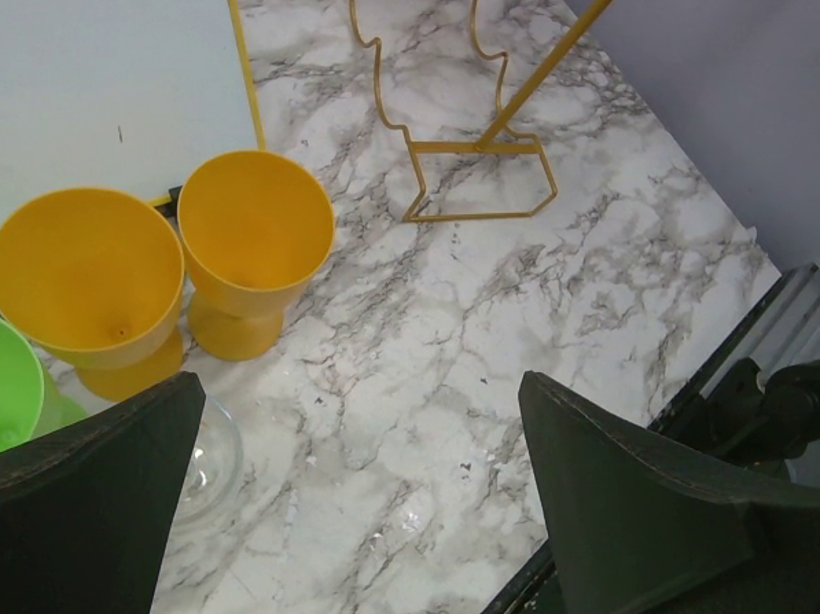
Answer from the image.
### Using column numbers that increase to the right, is the column of the yellow cup at [257, 217] the bigger number compared with the green cup at [0, 399]?
yes

### When pixel columns are numbered from the right, which object has the smaller column index, the green cup at [0, 399] or the yellow cup at [257, 217]?
the yellow cup

